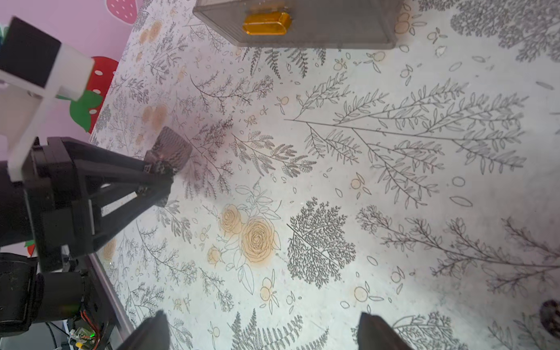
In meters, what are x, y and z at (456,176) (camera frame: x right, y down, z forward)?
(0.108, 0.001, 0.177)

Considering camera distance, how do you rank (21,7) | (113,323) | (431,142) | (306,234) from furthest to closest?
1. (21,7)
2. (113,323)
3. (306,234)
4. (431,142)

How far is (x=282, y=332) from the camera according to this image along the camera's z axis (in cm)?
21.4

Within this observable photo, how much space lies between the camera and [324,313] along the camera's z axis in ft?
0.656

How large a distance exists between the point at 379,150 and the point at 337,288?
99 millimetres

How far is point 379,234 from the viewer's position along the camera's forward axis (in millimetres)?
193

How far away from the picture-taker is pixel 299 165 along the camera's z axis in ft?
0.795

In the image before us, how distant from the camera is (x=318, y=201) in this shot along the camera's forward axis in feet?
0.736

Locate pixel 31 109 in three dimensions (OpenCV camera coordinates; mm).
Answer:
(-154, -37, 156)

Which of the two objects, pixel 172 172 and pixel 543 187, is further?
pixel 172 172

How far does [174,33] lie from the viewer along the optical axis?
17.04 inches

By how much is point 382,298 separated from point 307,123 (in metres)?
0.142

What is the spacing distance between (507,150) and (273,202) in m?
0.164

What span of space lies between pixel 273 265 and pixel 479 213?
0.147 meters

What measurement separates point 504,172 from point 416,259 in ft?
0.220

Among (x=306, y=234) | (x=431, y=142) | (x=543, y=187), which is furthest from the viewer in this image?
(x=306, y=234)

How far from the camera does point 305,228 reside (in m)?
0.225

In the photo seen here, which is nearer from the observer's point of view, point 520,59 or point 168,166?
point 520,59

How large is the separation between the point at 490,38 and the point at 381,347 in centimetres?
19.3

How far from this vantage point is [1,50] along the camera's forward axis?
0.139 m

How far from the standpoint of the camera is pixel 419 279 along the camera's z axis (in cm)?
17.4

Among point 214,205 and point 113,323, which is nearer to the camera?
point 214,205

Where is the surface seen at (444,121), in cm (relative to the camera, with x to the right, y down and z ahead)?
(10.7, -3.2, 18.8)
